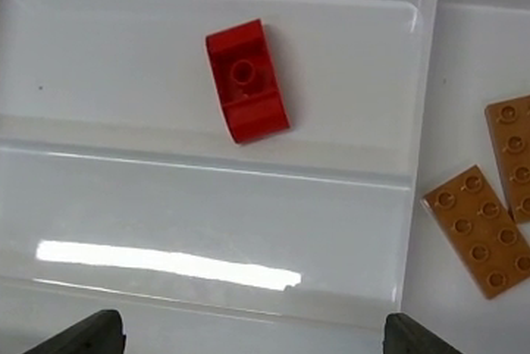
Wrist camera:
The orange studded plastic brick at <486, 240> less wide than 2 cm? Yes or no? No
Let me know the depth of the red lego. 30.6 cm or so.
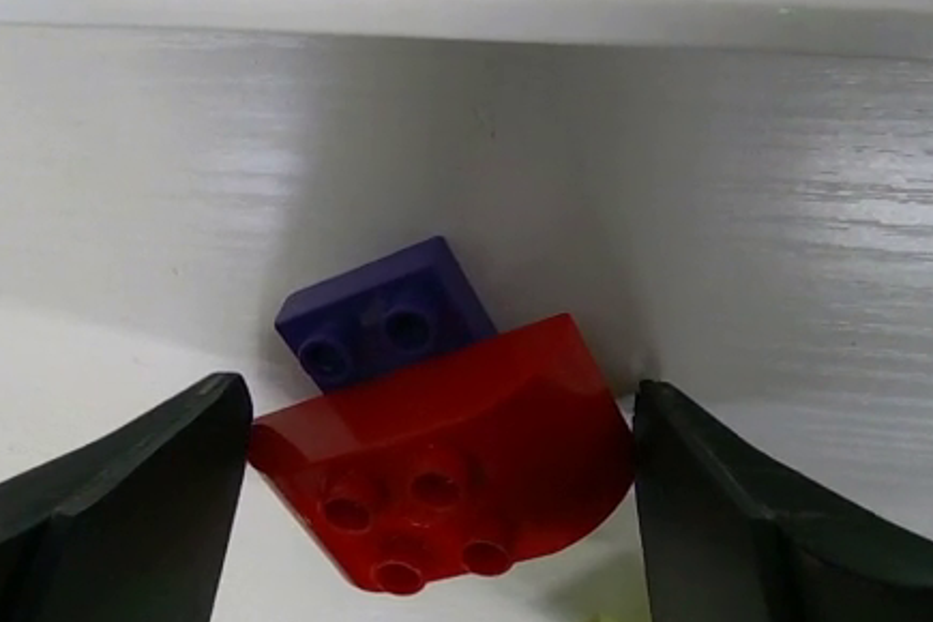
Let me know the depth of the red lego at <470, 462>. 12.4 cm or so.
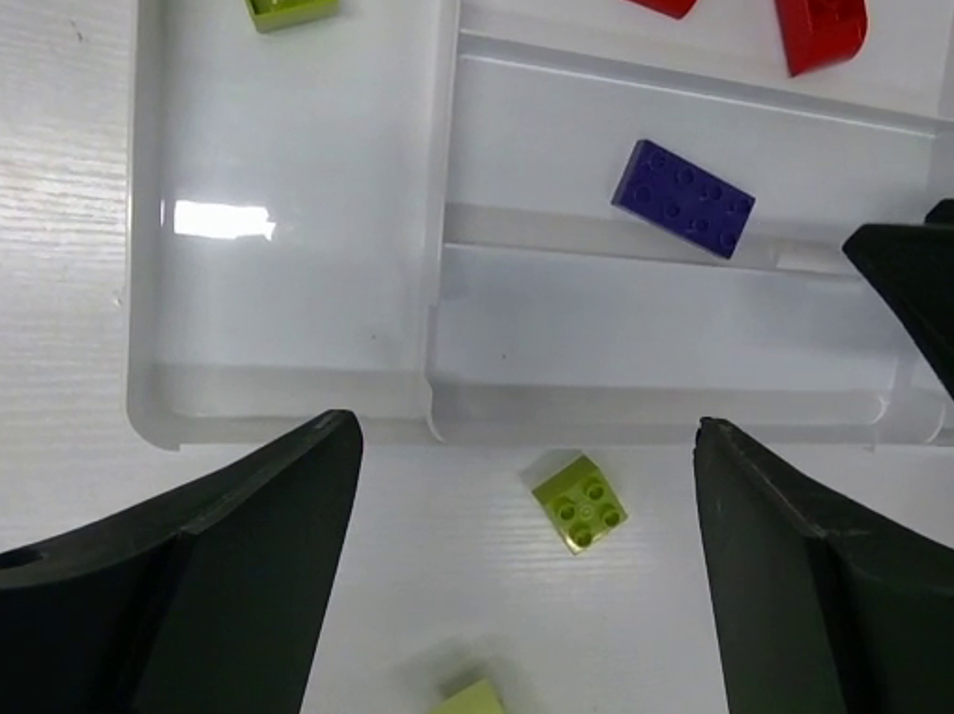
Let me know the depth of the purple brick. 32.9 cm or so.
